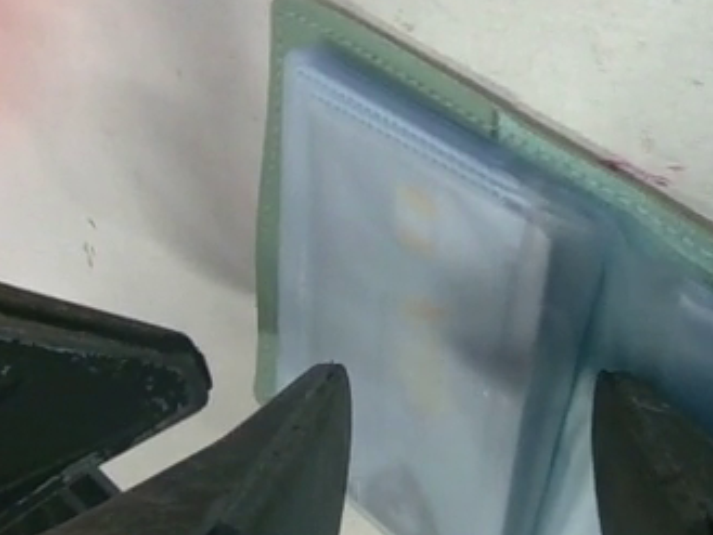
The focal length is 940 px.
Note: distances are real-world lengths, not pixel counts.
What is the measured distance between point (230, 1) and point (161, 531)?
14.5cm

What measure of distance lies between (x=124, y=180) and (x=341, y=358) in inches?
4.50

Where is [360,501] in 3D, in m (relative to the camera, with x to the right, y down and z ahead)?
(0.002, 0.052, 0.211)

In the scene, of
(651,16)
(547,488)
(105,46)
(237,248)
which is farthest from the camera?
(105,46)

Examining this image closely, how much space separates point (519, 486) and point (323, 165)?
0.070m

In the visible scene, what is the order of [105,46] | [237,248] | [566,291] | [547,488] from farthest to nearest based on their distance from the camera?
[105,46] → [237,248] → [547,488] → [566,291]

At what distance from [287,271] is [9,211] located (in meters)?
0.212

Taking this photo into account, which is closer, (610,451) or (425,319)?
(610,451)

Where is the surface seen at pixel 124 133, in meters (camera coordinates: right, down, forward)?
(-0.063, -0.037, 0.271)

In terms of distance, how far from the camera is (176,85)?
0.778 ft

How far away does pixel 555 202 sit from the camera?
14.0cm

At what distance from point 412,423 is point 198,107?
97mm

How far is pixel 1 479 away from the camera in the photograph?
0.645 feet

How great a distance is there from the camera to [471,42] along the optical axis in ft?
0.496

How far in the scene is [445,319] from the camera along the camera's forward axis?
165 millimetres

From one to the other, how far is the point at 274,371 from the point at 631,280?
0.123m

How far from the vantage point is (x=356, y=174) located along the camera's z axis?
0.569 ft

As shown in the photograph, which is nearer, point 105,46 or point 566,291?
point 566,291

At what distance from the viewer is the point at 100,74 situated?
271 millimetres

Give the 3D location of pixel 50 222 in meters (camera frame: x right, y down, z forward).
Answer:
(-0.104, -0.016, 0.345)

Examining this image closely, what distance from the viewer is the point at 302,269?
19.8cm

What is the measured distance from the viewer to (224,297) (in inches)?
10.00

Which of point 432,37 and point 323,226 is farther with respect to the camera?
point 323,226
